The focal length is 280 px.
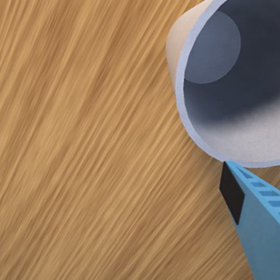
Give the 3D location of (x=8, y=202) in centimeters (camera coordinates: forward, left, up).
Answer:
(23.0, 11.1, -5.3)

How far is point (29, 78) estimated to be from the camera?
0.188m

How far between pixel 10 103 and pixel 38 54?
4.1cm

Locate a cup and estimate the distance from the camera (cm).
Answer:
[259,71], 16.6 cm

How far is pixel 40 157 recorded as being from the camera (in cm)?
21.4

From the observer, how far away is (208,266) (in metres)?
0.280

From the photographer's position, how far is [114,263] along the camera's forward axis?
26.9 cm

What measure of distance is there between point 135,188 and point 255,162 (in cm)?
13.0

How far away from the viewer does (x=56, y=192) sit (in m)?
0.229

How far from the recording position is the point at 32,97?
194 mm

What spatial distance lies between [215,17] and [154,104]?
7.0 cm

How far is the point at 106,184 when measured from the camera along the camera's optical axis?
0.753 ft

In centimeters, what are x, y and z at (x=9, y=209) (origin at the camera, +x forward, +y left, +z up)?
(23.3, 11.1, -5.9)

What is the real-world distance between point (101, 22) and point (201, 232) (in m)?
0.200

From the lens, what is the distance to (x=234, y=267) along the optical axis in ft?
0.929
